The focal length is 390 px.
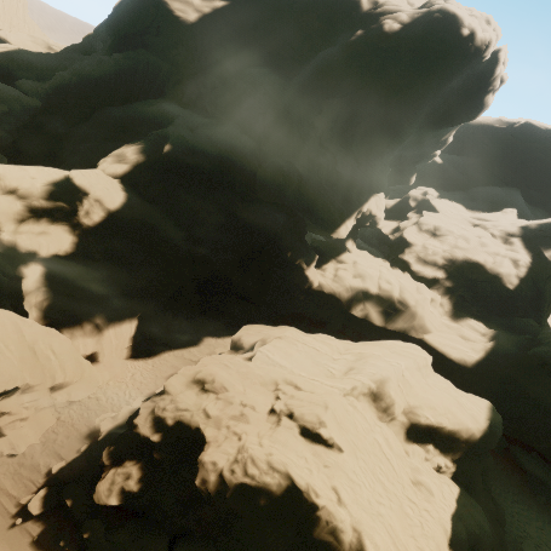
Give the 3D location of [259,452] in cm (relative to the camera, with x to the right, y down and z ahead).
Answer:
(-59, 755, 1783)

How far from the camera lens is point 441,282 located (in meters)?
41.4

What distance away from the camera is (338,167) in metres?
37.9

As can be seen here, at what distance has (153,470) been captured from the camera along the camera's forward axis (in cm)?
1917

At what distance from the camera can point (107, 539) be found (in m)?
18.4

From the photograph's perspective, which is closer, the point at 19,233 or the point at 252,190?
the point at 19,233

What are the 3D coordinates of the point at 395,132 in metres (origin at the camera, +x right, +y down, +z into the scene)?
(12.26, -14.68, 37.37)

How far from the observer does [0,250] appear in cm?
2508

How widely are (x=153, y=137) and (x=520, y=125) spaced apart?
5671 cm

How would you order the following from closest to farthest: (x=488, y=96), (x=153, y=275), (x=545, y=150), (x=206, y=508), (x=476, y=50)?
(x=206, y=508), (x=153, y=275), (x=476, y=50), (x=488, y=96), (x=545, y=150)

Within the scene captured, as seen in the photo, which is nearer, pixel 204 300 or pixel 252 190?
pixel 204 300

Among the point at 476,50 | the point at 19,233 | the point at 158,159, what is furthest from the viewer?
the point at 476,50

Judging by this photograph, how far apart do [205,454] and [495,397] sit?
1040 inches

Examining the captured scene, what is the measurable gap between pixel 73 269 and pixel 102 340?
16.4 feet

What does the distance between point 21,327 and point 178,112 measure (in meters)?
24.4

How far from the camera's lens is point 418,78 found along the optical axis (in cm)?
3362

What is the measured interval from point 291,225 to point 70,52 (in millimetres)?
40822

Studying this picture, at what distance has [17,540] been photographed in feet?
60.8

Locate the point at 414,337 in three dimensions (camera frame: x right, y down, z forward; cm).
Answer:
(1359, 580, 3734)

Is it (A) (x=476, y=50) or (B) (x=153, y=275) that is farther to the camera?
(A) (x=476, y=50)

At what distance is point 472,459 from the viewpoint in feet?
70.3

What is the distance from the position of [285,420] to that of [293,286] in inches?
763

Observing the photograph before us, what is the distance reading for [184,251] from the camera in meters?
31.3
